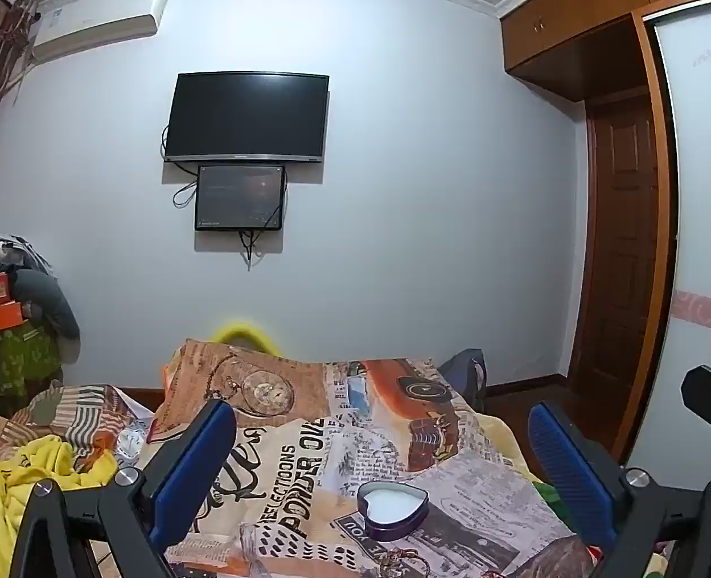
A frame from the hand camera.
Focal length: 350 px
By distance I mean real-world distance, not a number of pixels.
The distance separating point (502, 151) and point (615, 164) is roughly 0.75 m.
The distance separating point (271, 330) and point (225, 308) is roughly 0.24 m.
Straight-line distance, point (448, 289) to point (120, 128): 1.87 m.
